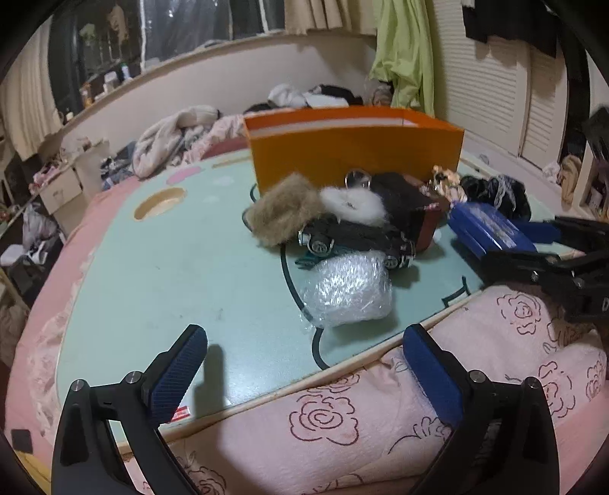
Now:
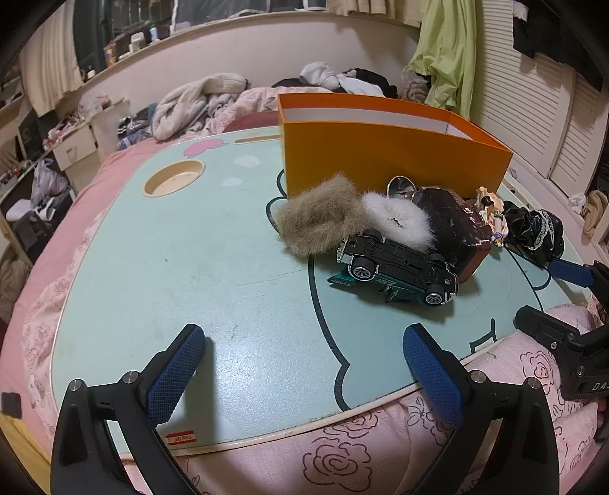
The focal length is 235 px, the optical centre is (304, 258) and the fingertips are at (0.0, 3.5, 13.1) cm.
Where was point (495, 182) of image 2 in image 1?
[451, 161]
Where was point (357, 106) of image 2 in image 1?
[318, 117]
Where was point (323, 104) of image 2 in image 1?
[287, 119]
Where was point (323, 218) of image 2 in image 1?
[283, 210]
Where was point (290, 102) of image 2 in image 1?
[256, 122]
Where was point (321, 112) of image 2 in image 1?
[283, 127]
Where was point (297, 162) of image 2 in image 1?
[265, 172]
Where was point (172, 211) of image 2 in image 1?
[161, 230]
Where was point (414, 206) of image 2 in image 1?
[368, 191]
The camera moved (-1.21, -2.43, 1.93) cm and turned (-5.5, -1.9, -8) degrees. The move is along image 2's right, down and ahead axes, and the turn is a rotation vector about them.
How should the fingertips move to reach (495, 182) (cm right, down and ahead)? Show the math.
Same point in image 1: (451, 161)
Lens distortion: too large to triangulate
Estimated depth ≈ 17.7 cm
Right of the camera ≈ 20.0 cm
Down from the camera ≈ -8.0 cm
From the fingertips = (right, down, depth) - fingertips = (20.0, -8.0, 17.7) - (0.0, 3.5, 13.1) = (20.0, -11.5, 4.6) cm
Between the fingers? no
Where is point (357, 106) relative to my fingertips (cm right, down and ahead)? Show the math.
Same point in image 1: (318, 117)
Lens distortion: too large to triangulate
Estimated depth ≈ 22.6 cm
Right of the camera ≈ 6.2 cm
Down from the camera ≈ -17.7 cm
From the fingertips = (right, down, depth) - fingertips = (6.2, -17.7, 22.6) - (0.0, 3.5, 13.1) = (6.2, -21.2, 9.5) cm
Between the fingers? no
